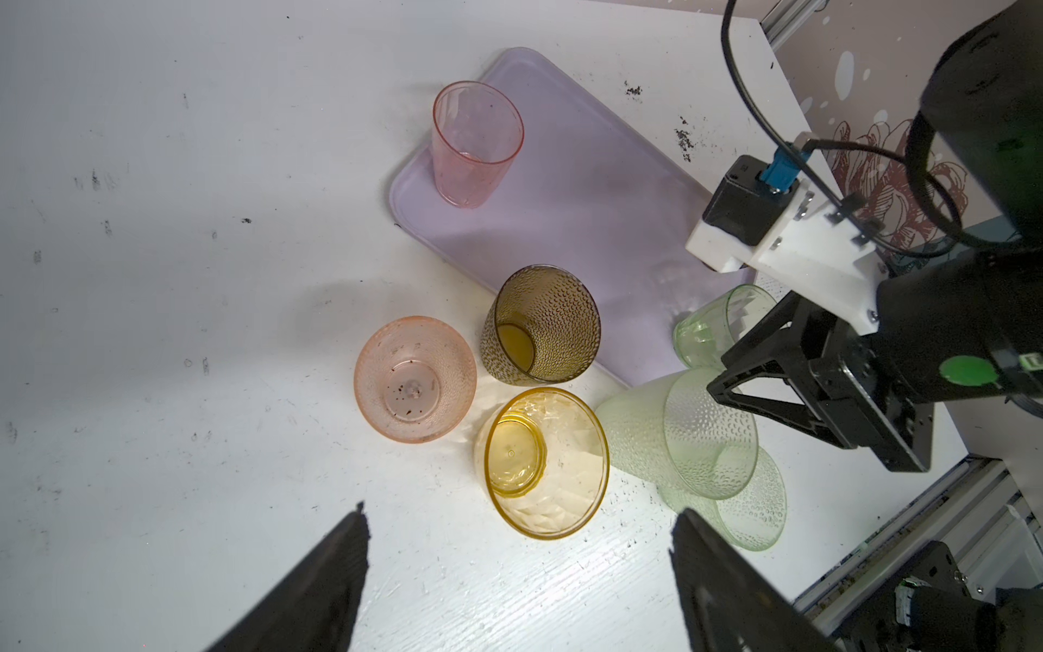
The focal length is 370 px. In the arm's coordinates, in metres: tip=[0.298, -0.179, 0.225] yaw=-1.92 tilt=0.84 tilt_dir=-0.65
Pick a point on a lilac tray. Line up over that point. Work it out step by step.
Lilac tray: at (595, 207)
Where the gripper would land: (429, 478)
Offset right in the picture ≈ 0.160 m
Offset up in the picture ≈ 0.257 m
Picture right, in the arm's axes = (cos(yaw), sin(yaw)) = (cos(-1.92), sin(-1.92)) = (-0.342, -0.940)
Picture up, in the arm's axes = (-sin(yaw), cos(yaw)) = (0.940, -0.342)
Move = offset right · picture right + offset up · picture up = 0.160 · (-0.342, -0.940) + 0.257 · (0.940, -0.342) = (0.187, -0.238) m
New position = tip + move = (0.298, -0.179) + (0.187, -0.238) = (0.485, -0.417) m
Length of the move = √(0.187² + (-0.238)²) = 0.303 m
Lined up before the move (within 0.02 m)? 0.303 ≥ 0.02, so no
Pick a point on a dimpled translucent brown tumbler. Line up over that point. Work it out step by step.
Dimpled translucent brown tumbler: at (541, 333)
Where the gripper would land: (429, 478)
Offset right in the picture ≈ 0.087 m
Offset up in the picture ≈ 0.112 m
Picture right, in the arm's axes = (cos(yaw), sin(yaw)) = (cos(-1.92), sin(-1.92)) = (-0.342, -0.940)
Picture up, in the arm's axes = (-sin(yaw), cos(yaw)) = (0.940, -0.342)
Move = offset right · picture right + offset up · picture up = 0.087 · (-0.342, -0.940) + 0.112 · (0.940, -0.342) = (0.076, -0.120) m
New position = tip + move = (0.298, -0.179) + (0.076, -0.120) = (0.374, -0.299) m
Length of the move = √(0.076² + (-0.120)²) = 0.142 m
Lined up before the move (within 0.02 m)? 0.142 ≥ 0.02, so no
